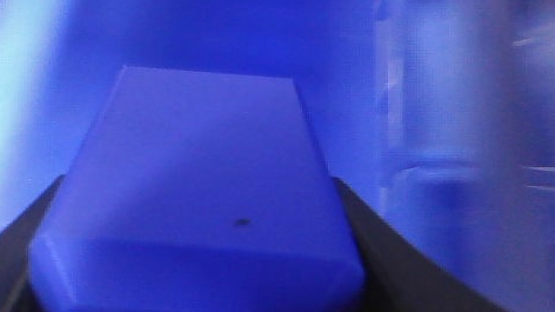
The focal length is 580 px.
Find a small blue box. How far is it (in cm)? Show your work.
Pixel: (199, 200)
Endpoints: (42, 221), (347, 221)
Apparent span = 347 − 42 = 305 px
True span ≈ 4.5 cm
Distance = focal length × true span ÷ apparent span = 580 × 4.5 ÷ 305 = 8.6 cm
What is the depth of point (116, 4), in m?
0.447
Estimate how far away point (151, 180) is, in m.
0.096
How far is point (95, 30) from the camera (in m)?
0.435
